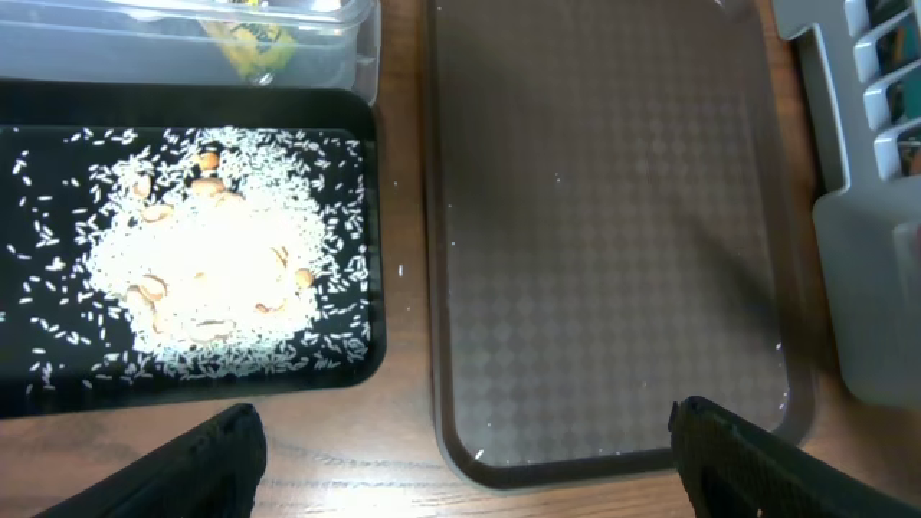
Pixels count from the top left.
[request] what's the forward distance to the rice-strewn black tray at (58, 396) from the fingertips along the tool axis
Give it in cm.
[reply] Roughly 13.8 centimeters
[request] Test item: indicate whether the rice-strewn black tray at (58, 396) is located left or right of the gripper.
[reply] Left
